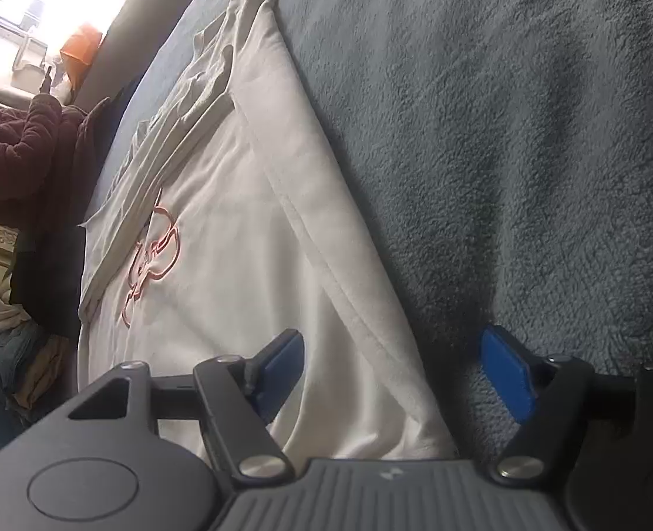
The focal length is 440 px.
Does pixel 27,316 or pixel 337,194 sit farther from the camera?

pixel 27,316

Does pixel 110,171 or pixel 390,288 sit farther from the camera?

pixel 110,171

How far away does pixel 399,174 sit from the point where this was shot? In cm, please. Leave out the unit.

18.6

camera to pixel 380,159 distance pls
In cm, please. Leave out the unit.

19.9

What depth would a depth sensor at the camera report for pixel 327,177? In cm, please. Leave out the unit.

21.1

